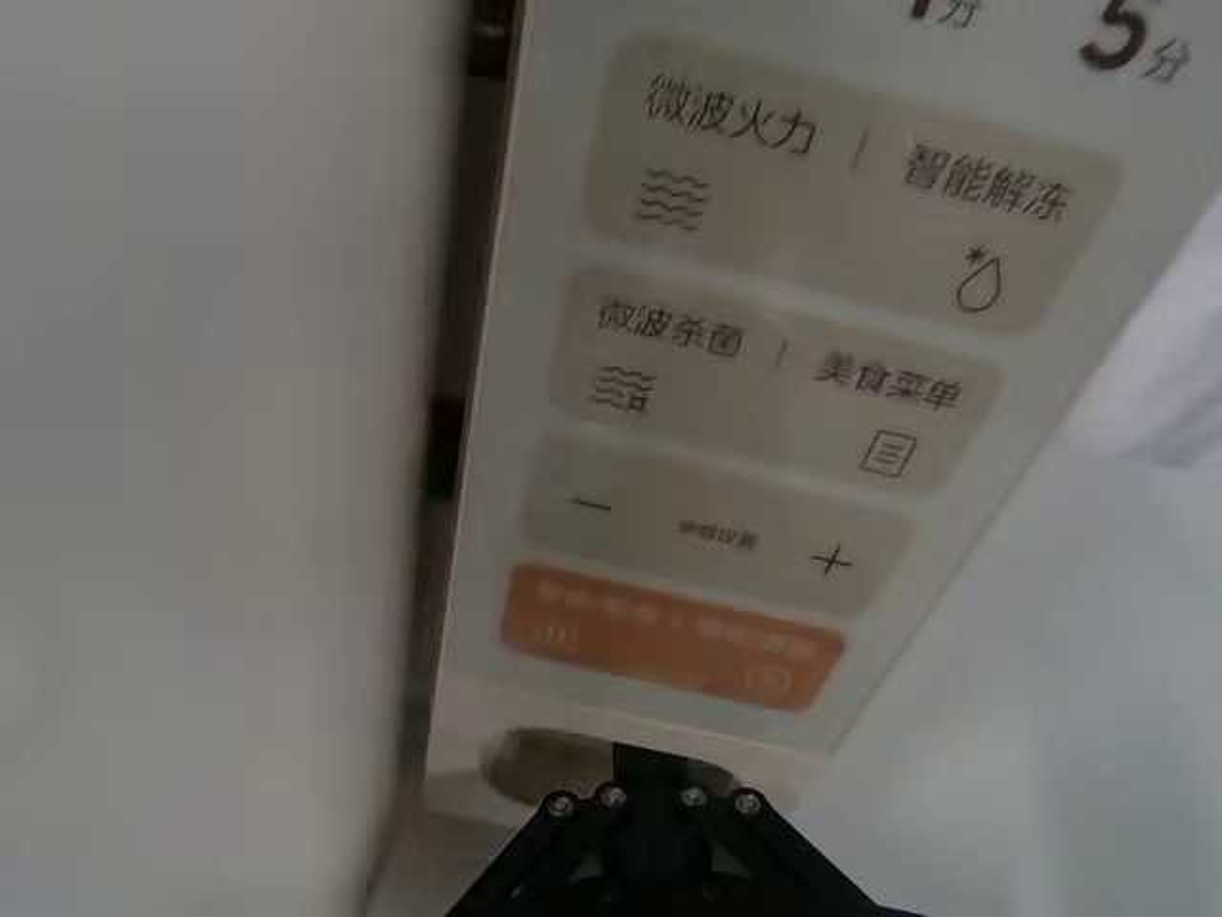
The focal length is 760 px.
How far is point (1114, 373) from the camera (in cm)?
48.4
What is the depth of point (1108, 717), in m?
0.268
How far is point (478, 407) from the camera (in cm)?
10.8
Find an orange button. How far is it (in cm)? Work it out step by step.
Position in the image: (575, 619)
Endpoints: (507, 603), (828, 676)
Apparent size = sqrt((828 - 507)^2 + (676 - 603)^2) = 329 px
Actual size ≈ 5.8 cm
Distance from the camera = focal length * actual size / apparent size = 760 * 5.8 / 329 = 13.4 cm
